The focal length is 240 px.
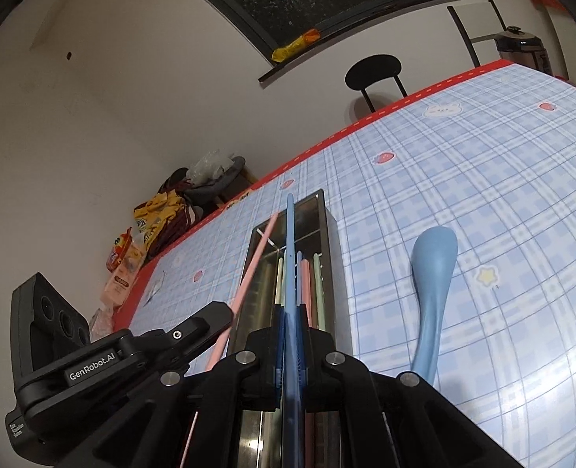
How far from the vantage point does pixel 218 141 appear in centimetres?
118.4

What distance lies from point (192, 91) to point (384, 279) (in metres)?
1.254

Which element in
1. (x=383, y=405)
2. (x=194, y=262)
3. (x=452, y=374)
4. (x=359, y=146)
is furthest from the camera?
(x=194, y=262)

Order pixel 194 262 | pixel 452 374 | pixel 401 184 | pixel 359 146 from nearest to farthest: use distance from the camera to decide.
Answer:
1. pixel 452 374
2. pixel 401 184
3. pixel 359 146
4. pixel 194 262

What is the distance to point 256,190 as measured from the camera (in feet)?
1.631

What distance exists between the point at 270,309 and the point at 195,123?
1198 mm

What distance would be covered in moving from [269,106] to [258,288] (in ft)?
3.491

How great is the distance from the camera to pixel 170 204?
0.974 metres

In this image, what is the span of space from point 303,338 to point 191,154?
1.352 metres

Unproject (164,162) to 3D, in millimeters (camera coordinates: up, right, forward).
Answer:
(428, -718, 1255)

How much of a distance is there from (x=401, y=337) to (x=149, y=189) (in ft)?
4.374

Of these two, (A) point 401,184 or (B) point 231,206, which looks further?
(B) point 231,206

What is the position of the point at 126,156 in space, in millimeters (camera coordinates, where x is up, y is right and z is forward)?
(434, -880, 1068)

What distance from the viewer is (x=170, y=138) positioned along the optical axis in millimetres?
1166

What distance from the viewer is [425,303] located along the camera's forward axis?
0.438ft

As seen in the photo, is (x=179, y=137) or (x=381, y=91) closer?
(x=381, y=91)

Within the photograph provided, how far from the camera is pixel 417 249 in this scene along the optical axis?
160 mm

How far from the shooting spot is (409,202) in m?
0.215

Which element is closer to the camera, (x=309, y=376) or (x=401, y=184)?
(x=309, y=376)

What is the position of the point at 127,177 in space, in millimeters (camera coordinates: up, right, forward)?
(305, -833, 1039)

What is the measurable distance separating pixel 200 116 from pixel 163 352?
1.258 meters

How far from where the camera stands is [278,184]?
44.6 centimetres

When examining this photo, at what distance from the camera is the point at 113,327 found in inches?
23.50
